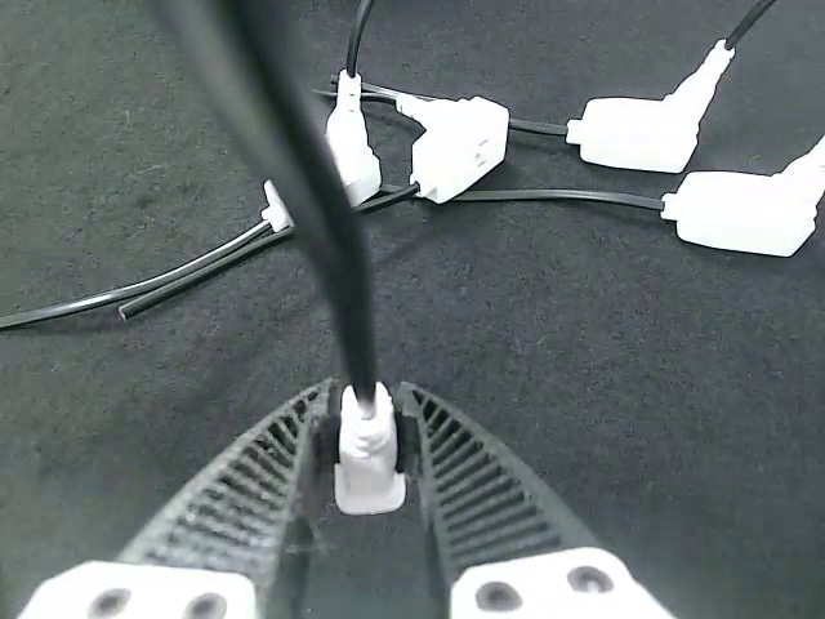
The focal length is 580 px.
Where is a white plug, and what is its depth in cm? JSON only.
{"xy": [364, 470], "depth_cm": 12.0}
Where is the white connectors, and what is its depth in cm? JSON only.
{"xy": [640, 128], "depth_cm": 26.4}
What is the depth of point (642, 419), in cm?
21.6
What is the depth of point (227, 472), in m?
0.097
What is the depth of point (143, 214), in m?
0.279
